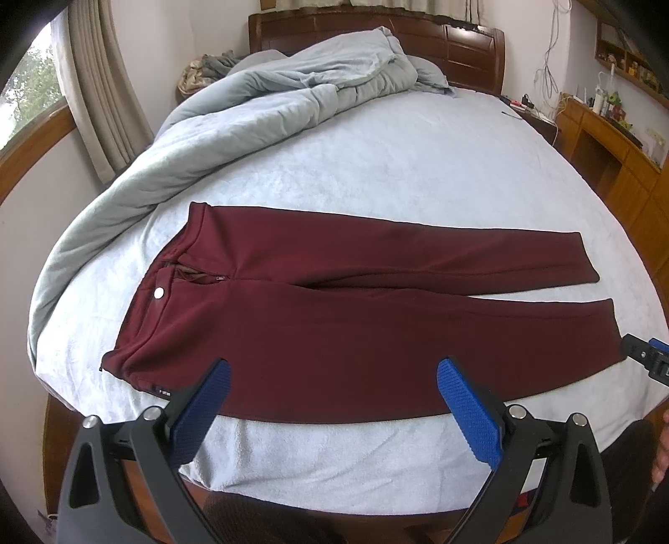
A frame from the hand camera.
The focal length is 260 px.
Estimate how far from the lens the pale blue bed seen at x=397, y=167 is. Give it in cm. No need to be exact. 59 centimetres
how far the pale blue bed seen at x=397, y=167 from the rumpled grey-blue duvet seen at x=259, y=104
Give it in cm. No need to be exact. 51 centimetres
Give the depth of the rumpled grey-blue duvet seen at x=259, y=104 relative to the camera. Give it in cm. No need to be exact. 67 centimetres
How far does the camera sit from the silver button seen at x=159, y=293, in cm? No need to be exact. 35 centimetres
